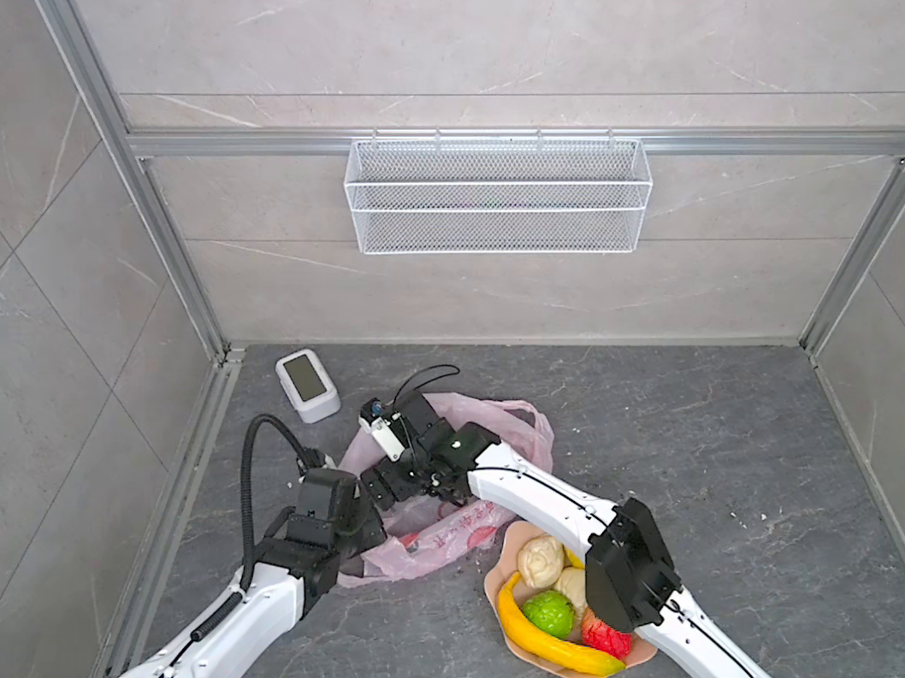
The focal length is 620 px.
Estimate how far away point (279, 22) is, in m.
0.819
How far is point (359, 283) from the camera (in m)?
1.157
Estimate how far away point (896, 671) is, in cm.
84.5
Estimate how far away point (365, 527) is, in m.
0.798
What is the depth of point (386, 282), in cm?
116.4
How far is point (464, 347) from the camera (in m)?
1.229
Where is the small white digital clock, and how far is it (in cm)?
(309, 387), 110.4 cm
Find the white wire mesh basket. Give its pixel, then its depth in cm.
(397, 204), 90.1 cm
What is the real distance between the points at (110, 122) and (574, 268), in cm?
75.1
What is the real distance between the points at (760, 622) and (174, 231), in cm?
110.9
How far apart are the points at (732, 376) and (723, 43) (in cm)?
57.9
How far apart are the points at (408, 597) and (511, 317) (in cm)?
57.1
